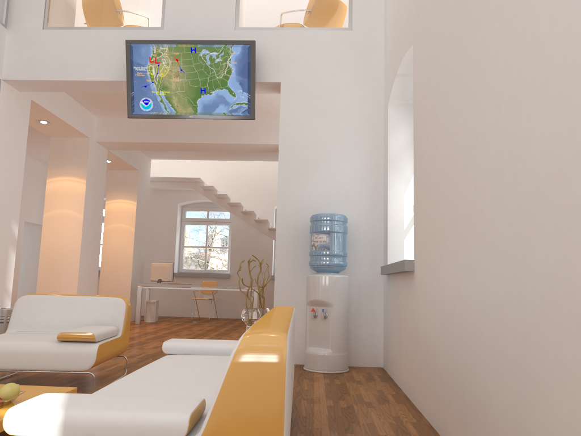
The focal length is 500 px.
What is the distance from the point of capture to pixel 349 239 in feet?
17.2

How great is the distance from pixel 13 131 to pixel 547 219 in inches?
238

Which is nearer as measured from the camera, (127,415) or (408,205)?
(127,415)

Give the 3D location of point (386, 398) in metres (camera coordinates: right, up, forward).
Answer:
(0.69, -1.31, 3.65)

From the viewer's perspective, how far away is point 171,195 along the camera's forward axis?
11971 mm

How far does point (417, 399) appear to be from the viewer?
338 centimetres

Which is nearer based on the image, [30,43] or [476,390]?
[476,390]

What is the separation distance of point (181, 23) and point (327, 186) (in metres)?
2.48

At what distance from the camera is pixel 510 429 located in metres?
1.79

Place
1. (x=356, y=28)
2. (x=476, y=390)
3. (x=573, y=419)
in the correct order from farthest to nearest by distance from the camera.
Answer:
1. (x=356, y=28)
2. (x=476, y=390)
3. (x=573, y=419)

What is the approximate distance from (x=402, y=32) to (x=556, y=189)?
10.5ft

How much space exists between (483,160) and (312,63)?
12.2 feet

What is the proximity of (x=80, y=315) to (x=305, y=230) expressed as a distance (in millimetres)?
2302

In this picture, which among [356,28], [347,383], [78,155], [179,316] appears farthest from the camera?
[179,316]

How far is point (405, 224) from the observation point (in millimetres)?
4928

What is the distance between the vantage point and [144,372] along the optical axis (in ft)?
7.90

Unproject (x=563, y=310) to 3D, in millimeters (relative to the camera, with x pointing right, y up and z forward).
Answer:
(774, -263, 1429)

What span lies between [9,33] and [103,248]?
5004mm

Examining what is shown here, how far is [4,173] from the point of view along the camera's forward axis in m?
5.76

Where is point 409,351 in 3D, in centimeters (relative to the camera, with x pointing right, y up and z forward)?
(87, -97, 367)

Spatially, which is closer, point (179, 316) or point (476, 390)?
point (476, 390)

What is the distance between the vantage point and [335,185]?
5.32 m

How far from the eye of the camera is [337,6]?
18.4ft
